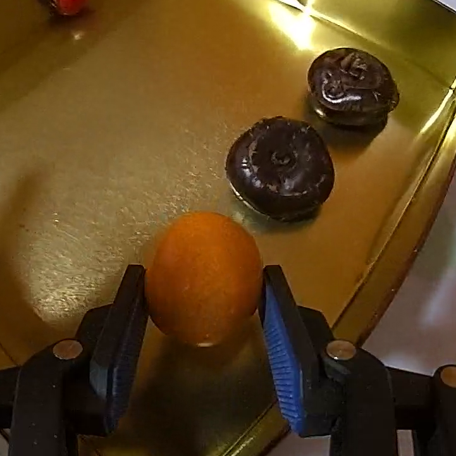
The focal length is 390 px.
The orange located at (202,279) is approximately 3.2cm in width.
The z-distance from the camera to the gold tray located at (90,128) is 20.8cm.
